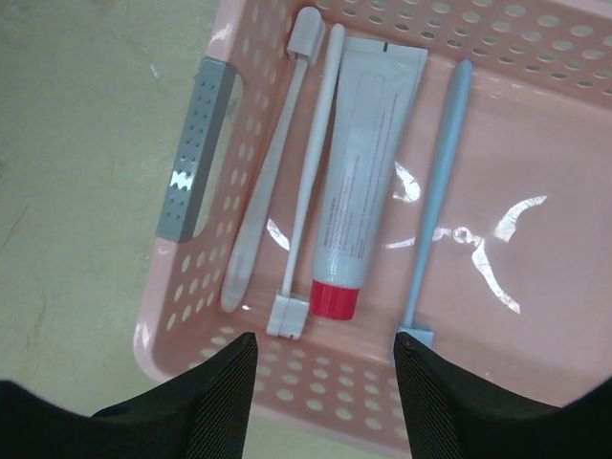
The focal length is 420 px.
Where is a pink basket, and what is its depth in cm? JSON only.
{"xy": [577, 294], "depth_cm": 25.6}
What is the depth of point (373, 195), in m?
0.23
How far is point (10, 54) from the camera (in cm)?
25.7
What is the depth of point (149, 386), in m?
0.28
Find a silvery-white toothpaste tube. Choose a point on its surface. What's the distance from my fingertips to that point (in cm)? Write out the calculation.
Where the fingertips would meet: pixel (325, 337), depth ≈ 14.6 cm
Silvery-white toothpaste tube: pixel (382, 66), depth ≈ 23.6 cm
Forward = object depth - fingertip depth = 23.6 - 14.6 = 9.0 cm
Right of the fingertips ≈ 3.1 cm
Down from the fingertips ≈ -13.2 cm
Straight-line distance = sqrt(forward^2 + right^2 + down^2) = sqrt(9.0^2 + 3.1^2 + (-13.2)^2) = 16.3 cm
